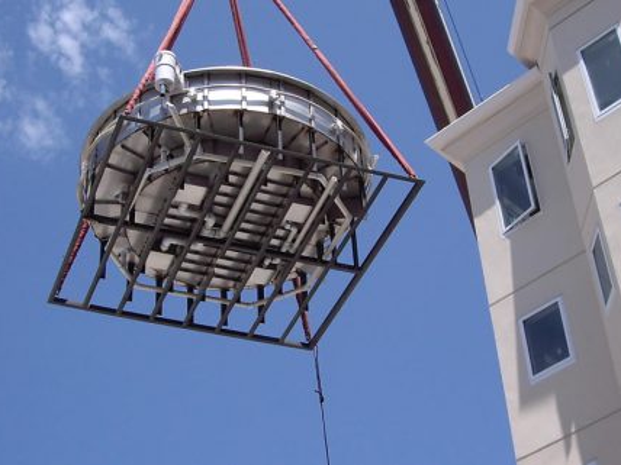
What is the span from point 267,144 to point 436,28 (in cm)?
1066

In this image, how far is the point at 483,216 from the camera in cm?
3120

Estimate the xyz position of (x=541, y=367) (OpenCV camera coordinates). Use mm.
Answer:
(4228, 2467, 27451)

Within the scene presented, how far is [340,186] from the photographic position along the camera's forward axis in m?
27.2

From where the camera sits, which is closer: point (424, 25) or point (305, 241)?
point (305, 241)

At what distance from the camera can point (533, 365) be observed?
90.7ft

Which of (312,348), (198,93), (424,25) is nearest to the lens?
(198,93)

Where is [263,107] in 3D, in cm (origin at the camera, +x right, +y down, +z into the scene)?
(-84, -222, 2653)

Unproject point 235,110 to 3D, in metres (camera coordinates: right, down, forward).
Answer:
(-1.32, -2.15, 26.35)

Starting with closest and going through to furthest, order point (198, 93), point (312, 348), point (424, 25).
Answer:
point (198, 93) → point (312, 348) → point (424, 25)

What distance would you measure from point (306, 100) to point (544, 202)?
5545 millimetres

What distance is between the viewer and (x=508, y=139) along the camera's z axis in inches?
1243

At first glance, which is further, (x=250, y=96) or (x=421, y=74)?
(x=421, y=74)

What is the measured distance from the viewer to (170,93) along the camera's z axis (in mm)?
25944

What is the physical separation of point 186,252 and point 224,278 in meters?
2.78

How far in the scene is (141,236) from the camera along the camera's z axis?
95.1 feet

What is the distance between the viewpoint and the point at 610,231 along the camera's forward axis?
25410 millimetres

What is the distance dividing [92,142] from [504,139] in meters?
9.10

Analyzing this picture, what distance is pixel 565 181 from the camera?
29.4 m

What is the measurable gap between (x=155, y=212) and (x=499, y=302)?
273 inches

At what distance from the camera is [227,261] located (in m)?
29.5

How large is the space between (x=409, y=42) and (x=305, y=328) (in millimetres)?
9294
